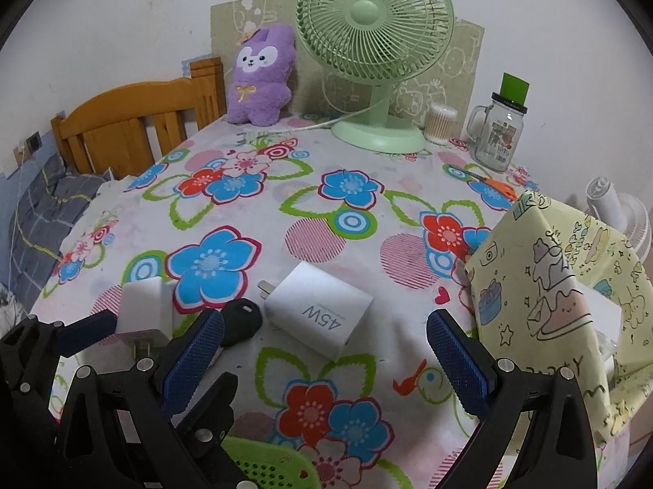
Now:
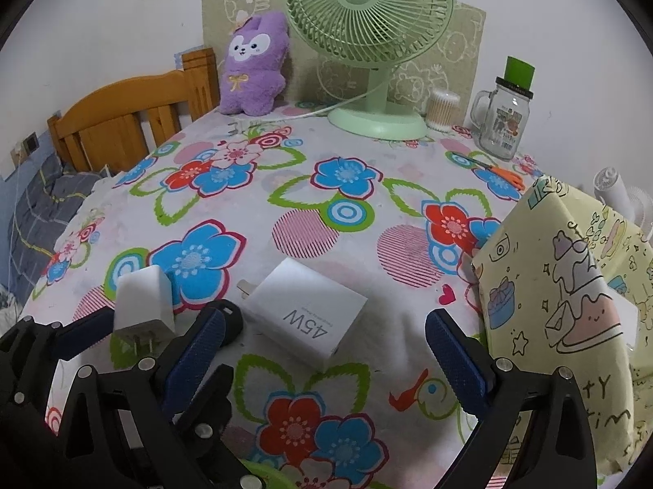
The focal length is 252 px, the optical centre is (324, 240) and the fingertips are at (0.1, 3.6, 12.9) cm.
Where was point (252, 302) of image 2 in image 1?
[272, 300]
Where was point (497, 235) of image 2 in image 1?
[487, 243]
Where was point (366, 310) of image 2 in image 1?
[372, 308]
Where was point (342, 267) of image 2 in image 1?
[349, 270]
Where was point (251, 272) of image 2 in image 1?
[269, 274]
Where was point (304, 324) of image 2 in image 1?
[320, 318]
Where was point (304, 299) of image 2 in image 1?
[319, 297]
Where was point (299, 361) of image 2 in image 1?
[313, 352]
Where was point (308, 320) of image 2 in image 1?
[323, 314]
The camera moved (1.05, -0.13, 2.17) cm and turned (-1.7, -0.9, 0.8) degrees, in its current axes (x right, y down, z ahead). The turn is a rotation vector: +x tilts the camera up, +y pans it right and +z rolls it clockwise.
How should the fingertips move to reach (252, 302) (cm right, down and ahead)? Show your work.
Match in image 1: (272, 300)
Lens distortion: too large to triangulate
Depth ~ 12.9 cm
Right of the camera ~ -3.9 cm
Down from the camera ~ 3.4 cm
Offset = (right, down, depth) - fingertips = (-3.9, 3.4, 12.9) - (0.1, 3.6, 12.9) = (-4.0, -0.2, 0.0) cm
Between the fingers? maybe
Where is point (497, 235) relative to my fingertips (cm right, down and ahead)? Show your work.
Match in image 1: (487, 243)
Lens distortion: too large to triangulate
Depth ~ 13.8 cm
Right of the camera ~ 11.4 cm
Down from the camera ~ -0.3 cm
Offset = (right, down, depth) - fingertips = (11.4, -0.3, 13.8) - (0.1, 3.6, 12.9) = (11.3, -3.9, 0.9) cm
Between the fingers? no
